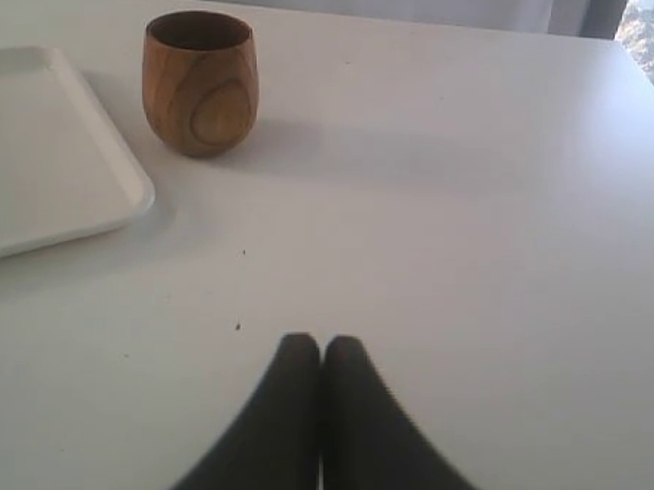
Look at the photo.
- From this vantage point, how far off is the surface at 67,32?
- Around 647 mm.
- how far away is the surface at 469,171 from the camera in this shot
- Its depth is about 508 mm.
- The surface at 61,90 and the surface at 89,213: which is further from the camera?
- I think the surface at 61,90.
